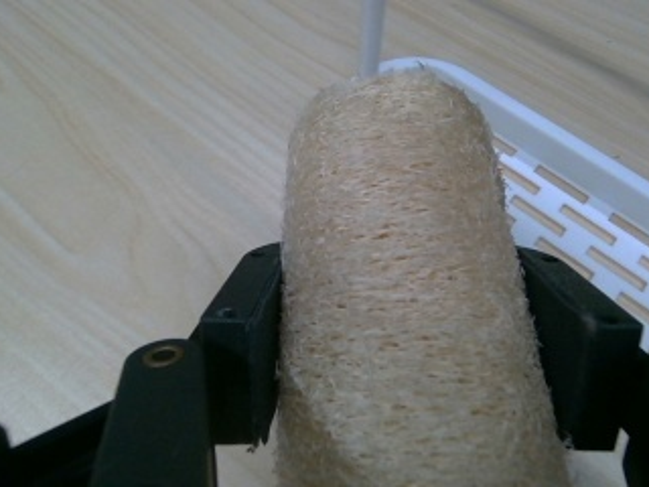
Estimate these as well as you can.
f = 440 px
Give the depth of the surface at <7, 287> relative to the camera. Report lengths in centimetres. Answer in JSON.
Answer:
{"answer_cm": 15.2}
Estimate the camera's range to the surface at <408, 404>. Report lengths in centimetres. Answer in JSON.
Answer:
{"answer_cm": 5.4}
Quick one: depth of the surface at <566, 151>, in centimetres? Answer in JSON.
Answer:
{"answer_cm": 15.4}
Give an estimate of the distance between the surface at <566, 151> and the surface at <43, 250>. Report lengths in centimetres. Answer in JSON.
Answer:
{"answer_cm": 18.8}
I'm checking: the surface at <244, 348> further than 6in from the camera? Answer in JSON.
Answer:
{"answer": false}
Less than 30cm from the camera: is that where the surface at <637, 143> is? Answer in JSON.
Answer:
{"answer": true}
